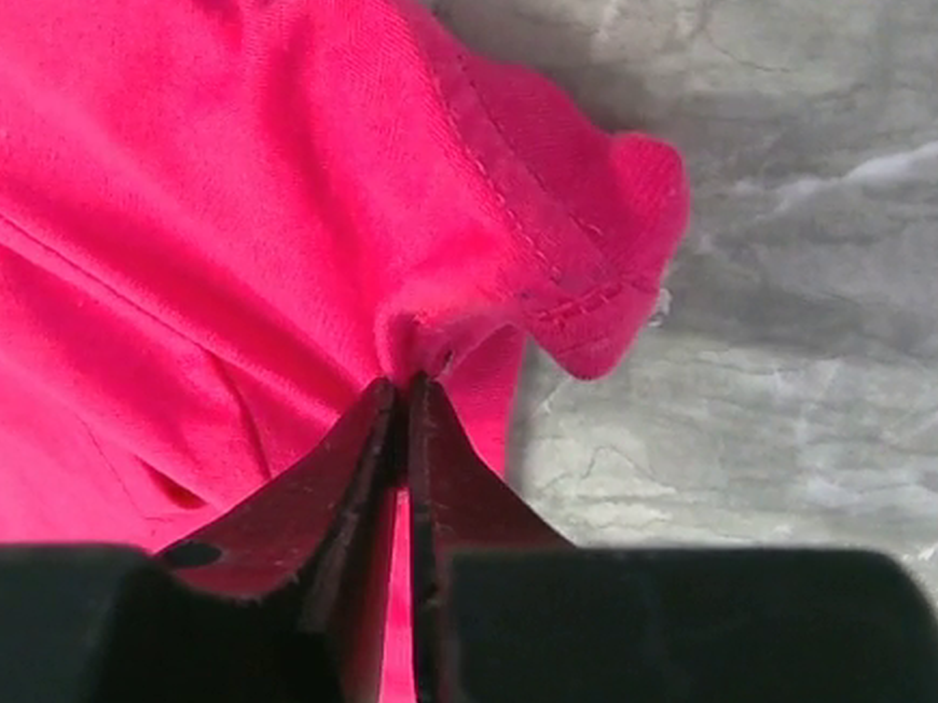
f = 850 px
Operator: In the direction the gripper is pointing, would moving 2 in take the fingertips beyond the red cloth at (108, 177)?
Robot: Yes
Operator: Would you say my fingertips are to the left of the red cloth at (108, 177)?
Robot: No
